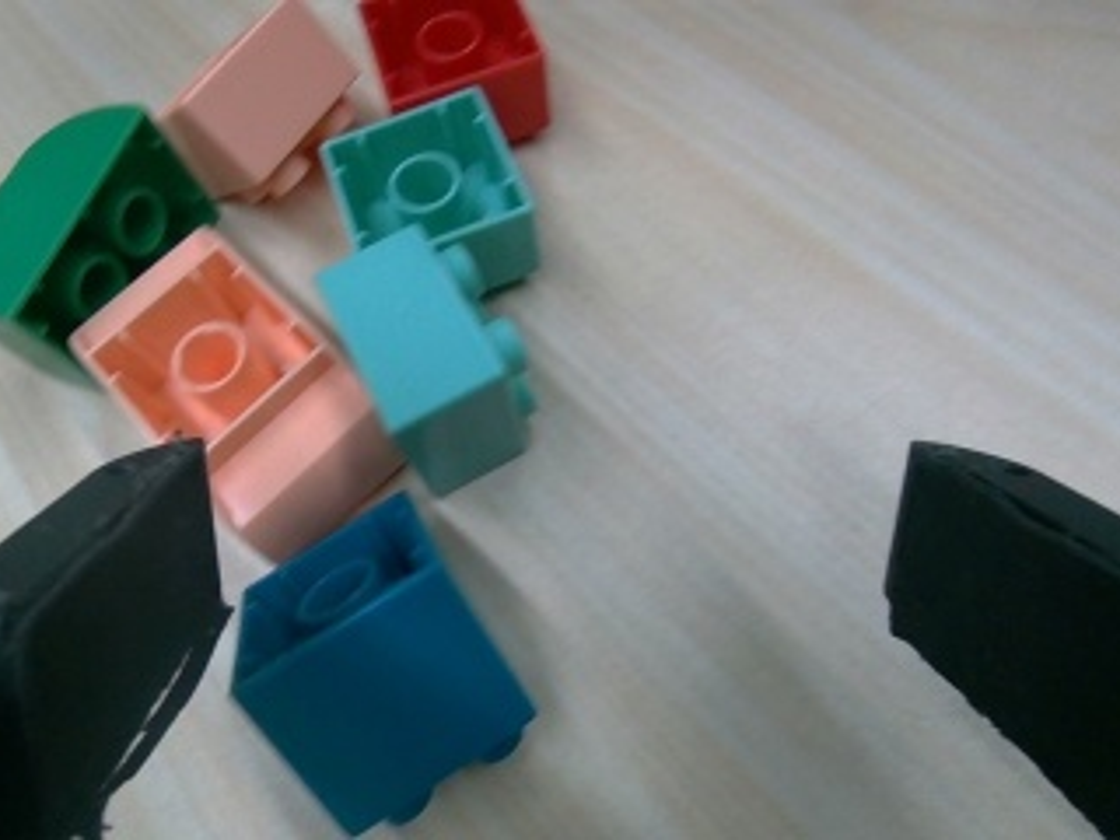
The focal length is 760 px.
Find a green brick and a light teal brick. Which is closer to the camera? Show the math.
Green brick: at (78, 239), depth ≈ 14.3 cm
Light teal brick: at (435, 358), depth ≈ 11.1 cm
Comparison: 11.1 < 14.3
Closer: light teal brick
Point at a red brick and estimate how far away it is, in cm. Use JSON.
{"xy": [453, 54], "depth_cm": 14.9}
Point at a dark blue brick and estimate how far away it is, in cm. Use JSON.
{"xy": [376, 673], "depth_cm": 10.3}
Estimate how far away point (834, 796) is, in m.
0.110
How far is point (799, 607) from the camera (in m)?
0.121
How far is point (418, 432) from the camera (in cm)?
11.1
